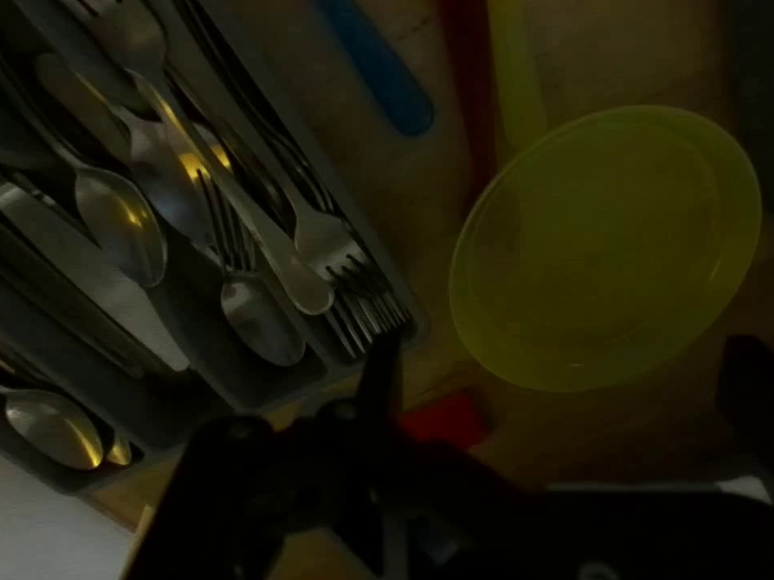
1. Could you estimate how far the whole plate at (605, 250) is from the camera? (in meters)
0.36 m.
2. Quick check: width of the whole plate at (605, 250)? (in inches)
7 in.
